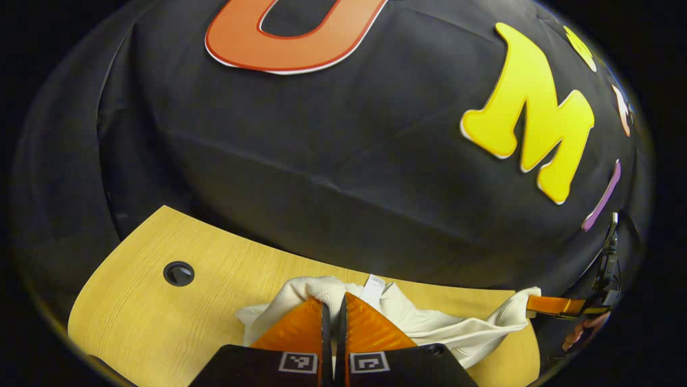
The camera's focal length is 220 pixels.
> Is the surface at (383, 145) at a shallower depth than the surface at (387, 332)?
No.
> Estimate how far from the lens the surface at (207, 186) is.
Approx. 32.5 centimeters.
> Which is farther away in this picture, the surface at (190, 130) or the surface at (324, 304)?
The surface at (190, 130).
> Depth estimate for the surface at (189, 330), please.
Approx. 16.5 centimeters.
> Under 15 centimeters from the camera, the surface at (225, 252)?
No.
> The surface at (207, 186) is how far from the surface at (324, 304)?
Approx. 32.3 centimeters.
